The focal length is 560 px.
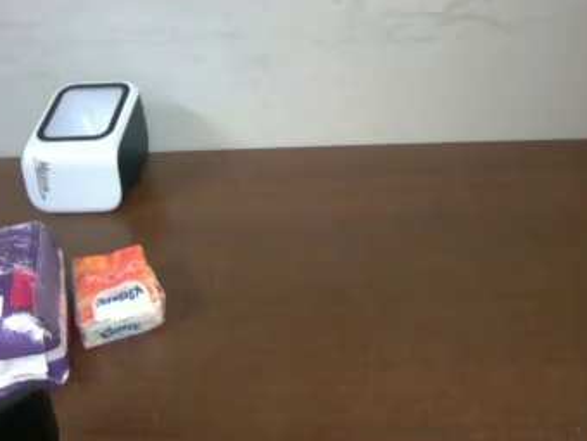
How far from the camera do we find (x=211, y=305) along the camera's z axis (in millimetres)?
399

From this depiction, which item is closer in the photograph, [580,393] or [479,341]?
[580,393]

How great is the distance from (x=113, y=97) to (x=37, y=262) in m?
0.244

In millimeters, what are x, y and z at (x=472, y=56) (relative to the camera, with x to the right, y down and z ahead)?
(187, -171, 570)

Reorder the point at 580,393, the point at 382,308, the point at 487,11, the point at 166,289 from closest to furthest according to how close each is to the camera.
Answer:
the point at 580,393 → the point at 382,308 → the point at 166,289 → the point at 487,11

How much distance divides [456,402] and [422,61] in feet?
1.261

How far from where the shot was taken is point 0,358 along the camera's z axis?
31.8 cm

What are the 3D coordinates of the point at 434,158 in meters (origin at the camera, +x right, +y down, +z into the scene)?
(0.150, -0.066, 0.587)

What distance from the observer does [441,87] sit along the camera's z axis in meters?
0.590

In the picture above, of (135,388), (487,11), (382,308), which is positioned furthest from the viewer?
(487,11)

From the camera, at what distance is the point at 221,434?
302mm

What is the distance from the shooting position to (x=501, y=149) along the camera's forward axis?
0.592 m

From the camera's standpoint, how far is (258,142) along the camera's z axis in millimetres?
643

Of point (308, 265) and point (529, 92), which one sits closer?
point (308, 265)

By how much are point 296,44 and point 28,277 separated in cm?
35.8

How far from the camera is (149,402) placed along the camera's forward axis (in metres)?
0.328

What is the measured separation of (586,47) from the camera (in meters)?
0.554

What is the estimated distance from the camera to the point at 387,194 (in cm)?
52.4

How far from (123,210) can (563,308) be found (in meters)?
0.388

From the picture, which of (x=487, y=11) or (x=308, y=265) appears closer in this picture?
(x=308, y=265)

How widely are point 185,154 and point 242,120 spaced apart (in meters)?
0.076

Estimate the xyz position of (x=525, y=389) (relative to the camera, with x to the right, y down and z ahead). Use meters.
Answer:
(0.131, 0.095, 0.309)
